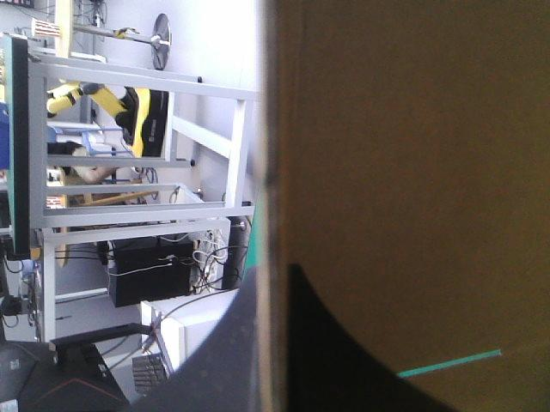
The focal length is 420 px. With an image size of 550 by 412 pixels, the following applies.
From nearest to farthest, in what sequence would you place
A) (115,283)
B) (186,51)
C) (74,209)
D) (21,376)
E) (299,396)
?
(299,396) → (21,376) → (74,209) → (115,283) → (186,51)

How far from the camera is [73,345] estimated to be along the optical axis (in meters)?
1.64

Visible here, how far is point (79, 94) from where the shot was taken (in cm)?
297.6

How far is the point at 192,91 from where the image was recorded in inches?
73.76

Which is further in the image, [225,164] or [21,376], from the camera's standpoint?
[225,164]

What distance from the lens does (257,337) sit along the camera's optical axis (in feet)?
0.26

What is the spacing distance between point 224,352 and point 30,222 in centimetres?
178.8

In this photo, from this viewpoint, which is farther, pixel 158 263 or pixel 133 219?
pixel 158 263

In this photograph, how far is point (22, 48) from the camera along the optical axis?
1.39 meters

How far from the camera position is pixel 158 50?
3396 mm

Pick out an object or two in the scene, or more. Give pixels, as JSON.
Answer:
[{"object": "box", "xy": [412, 172]}]

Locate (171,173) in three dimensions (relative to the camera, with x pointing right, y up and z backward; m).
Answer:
(-0.772, 0.085, -3.275)

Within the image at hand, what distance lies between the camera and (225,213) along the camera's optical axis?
2.16 metres

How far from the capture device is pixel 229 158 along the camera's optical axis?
2189 mm

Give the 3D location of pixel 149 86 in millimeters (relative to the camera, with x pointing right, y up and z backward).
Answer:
(-500, 407, -1754)

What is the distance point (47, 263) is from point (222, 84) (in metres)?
1.35

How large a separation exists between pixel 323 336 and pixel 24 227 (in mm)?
1756

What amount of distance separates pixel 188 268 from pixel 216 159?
0.69 metres
